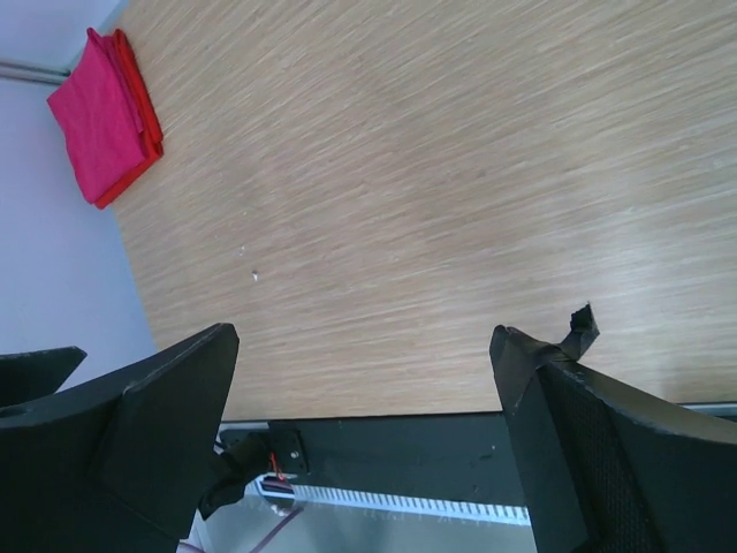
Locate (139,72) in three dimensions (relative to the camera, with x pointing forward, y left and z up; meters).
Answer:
(0.728, 0.375, 0.332)

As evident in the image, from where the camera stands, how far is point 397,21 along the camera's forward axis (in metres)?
0.465

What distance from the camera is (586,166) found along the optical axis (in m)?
0.393

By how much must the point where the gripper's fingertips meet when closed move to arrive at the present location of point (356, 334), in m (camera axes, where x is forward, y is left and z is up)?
(0.428, 0.015, -0.057)

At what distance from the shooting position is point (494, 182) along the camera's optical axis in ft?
1.446

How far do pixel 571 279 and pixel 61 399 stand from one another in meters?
0.417

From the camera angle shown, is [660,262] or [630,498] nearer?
[630,498]

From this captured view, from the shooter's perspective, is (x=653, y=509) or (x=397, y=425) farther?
(x=397, y=425)

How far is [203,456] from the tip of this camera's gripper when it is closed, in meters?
0.060

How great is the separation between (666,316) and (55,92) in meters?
1.005

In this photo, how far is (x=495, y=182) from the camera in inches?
17.33

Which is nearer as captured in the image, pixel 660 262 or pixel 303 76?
pixel 660 262

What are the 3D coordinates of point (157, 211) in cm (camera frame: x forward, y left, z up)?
(77.6, 36.9, 11.2)

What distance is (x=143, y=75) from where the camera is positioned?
0.726 m

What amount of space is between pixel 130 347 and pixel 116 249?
0.653ft

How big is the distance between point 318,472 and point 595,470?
25.47 inches

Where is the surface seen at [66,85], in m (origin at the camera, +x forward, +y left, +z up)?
(0.797, 0.543, 0.340)

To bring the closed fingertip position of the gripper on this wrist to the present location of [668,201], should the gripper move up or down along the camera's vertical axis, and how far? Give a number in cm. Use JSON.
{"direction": "up", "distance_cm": 7.9}

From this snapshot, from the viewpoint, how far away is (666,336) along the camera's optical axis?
384 mm

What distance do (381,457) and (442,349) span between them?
186mm

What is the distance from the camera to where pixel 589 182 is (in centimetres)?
39.5

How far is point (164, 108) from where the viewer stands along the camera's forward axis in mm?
711

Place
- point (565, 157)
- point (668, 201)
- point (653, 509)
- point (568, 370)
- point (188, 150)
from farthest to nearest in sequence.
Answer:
point (188, 150)
point (565, 157)
point (668, 201)
point (568, 370)
point (653, 509)

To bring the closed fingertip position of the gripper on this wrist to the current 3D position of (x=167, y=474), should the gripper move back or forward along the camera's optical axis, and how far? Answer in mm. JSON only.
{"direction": "back", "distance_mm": 49}

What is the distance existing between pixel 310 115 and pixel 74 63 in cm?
63.0

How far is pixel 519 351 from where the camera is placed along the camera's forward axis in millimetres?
126

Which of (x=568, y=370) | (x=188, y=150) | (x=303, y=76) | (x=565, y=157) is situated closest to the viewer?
(x=568, y=370)
